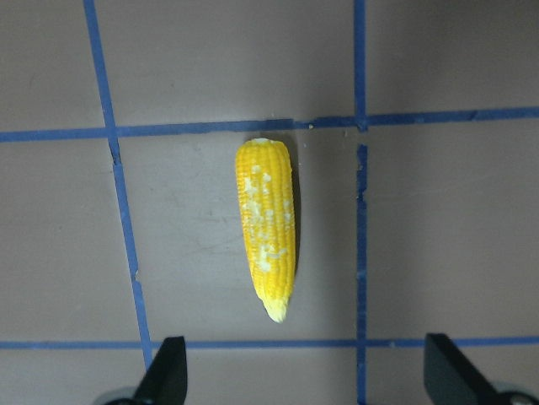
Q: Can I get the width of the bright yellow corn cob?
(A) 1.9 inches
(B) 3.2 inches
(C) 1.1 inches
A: A
